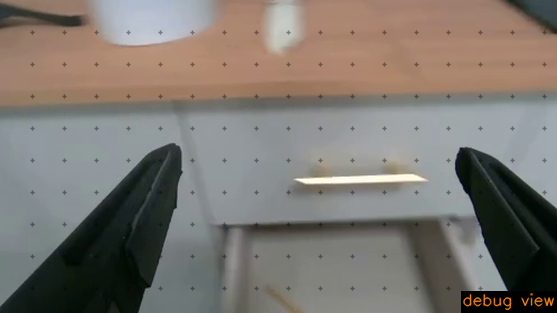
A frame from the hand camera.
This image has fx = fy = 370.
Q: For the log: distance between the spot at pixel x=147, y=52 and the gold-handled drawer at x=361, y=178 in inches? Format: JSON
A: {"result_in": 11.2}
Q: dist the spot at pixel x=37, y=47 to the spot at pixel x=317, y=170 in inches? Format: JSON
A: {"result_in": 14.1}
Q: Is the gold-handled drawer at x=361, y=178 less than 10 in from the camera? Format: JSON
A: {"result": false}
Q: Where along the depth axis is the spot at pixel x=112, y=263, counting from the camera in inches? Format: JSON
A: {"result_in": 3.2}
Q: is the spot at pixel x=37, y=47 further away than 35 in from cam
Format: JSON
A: {"result": false}
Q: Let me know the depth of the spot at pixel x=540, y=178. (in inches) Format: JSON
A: {"result_in": 18.5}
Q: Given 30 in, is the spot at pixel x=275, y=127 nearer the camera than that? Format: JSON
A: {"result": true}
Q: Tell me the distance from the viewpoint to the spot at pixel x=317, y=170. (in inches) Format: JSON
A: {"result_in": 17.6}
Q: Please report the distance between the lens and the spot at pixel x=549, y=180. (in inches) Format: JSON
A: {"result_in": 18.6}
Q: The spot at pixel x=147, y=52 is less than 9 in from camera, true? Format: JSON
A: {"result": false}
